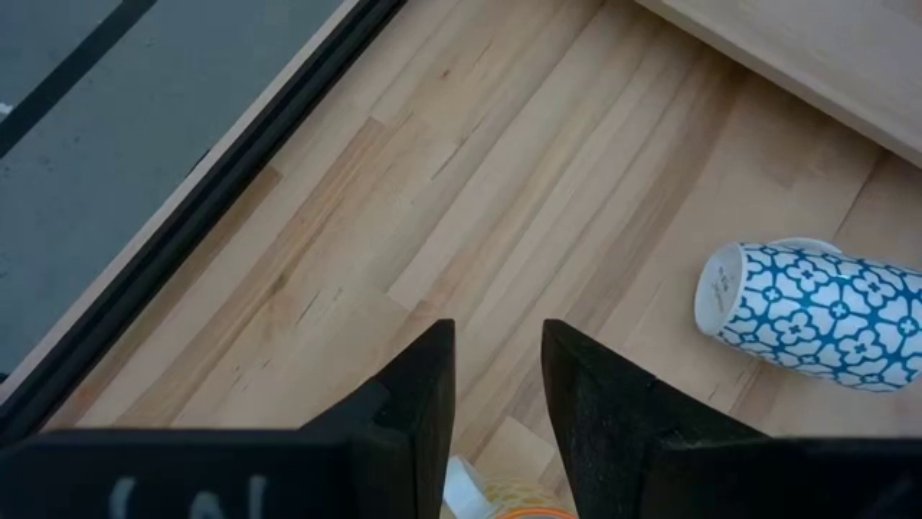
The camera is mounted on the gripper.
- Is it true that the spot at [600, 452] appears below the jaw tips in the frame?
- Yep.
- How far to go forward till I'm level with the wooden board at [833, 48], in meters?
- 0.275 m.
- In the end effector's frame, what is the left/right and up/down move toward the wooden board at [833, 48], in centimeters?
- Right by 25.8 cm / up by 8.8 cm.
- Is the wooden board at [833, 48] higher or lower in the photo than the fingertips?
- Higher.
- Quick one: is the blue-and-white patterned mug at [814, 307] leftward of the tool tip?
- Nope.
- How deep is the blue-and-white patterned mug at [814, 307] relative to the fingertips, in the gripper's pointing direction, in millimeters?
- 148 mm.
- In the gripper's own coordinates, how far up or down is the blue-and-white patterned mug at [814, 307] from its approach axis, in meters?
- Down by 0.060 m.
